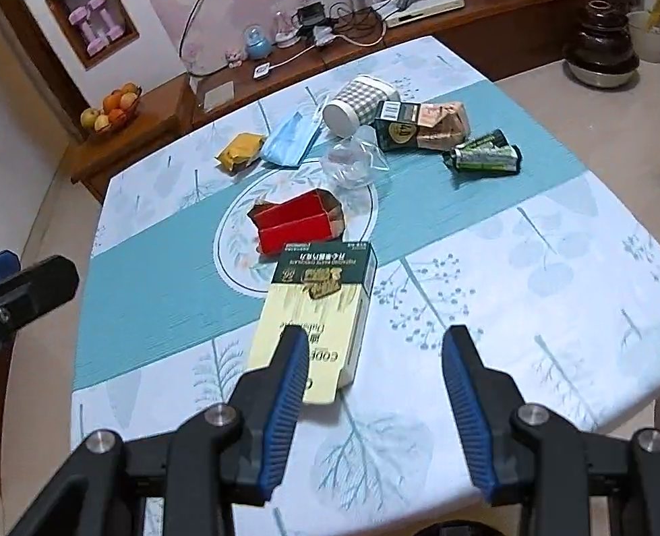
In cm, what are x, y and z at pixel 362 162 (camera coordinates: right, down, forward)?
(3.3, -11.0, 42.0)

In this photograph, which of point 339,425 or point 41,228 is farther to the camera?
point 41,228

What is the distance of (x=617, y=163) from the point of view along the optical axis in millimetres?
1088

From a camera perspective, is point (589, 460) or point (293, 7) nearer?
point (589, 460)

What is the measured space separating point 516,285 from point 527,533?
30.0 centimetres

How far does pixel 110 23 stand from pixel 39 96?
6.294 ft

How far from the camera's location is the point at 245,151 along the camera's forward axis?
1.740 ft

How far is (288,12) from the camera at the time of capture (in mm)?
1499

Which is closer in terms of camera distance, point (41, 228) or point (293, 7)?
point (293, 7)

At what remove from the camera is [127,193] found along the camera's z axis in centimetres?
63.4

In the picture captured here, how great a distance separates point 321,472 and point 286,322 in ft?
0.414

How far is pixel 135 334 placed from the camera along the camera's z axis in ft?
1.439

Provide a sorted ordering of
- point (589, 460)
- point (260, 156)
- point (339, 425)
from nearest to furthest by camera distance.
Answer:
point (589, 460) < point (339, 425) < point (260, 156)

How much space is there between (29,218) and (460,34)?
2747 millimetres

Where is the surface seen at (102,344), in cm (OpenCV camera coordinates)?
(-27.9, 9.9, 44.7)

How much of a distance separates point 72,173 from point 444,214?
4.589 ft

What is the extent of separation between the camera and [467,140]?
42.7 cm

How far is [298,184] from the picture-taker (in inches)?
19.29

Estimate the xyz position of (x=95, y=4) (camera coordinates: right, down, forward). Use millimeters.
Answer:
(-975, -999, 1199)

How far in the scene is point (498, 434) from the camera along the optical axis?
0.241ft

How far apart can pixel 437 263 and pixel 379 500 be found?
0.208 meters

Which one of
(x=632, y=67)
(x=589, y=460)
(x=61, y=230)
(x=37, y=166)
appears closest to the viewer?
(x=589, y=460)

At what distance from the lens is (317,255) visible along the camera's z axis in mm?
373
